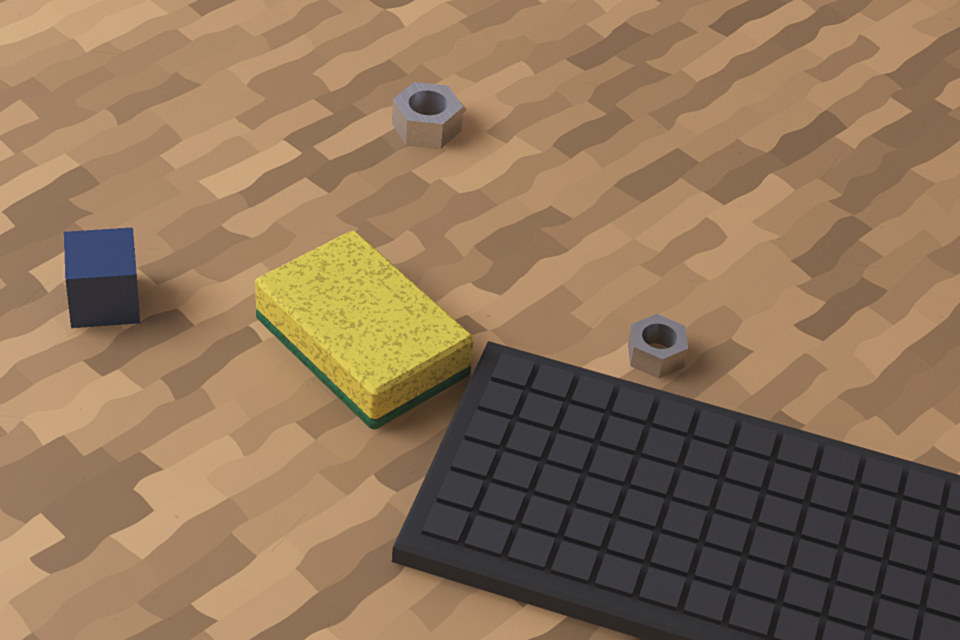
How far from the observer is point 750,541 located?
0.829 m

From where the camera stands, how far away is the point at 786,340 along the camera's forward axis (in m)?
0.936

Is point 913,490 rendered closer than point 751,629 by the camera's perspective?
No

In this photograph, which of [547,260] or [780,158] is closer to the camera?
[547,260]

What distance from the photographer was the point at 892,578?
32.15 inches

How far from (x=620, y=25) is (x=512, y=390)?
0.309m

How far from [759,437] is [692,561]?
7.7cm

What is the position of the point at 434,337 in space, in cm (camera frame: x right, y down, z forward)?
(-2.1, 0.8, 88.4)

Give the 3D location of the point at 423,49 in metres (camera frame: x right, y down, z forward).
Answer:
(-0.031, -0.150, 1.076)

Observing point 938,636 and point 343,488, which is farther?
point 343,488

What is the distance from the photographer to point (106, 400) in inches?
34.60

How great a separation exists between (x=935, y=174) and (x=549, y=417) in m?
0.293

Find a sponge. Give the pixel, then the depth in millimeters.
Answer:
(364,328), 885 millimeters

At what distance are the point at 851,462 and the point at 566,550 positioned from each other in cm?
14.0

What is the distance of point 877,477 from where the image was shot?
85.6 cm

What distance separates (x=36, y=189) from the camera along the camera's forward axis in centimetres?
97.4

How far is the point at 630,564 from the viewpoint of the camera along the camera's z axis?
81.2 cm

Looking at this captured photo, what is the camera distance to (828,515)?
83.8 cm
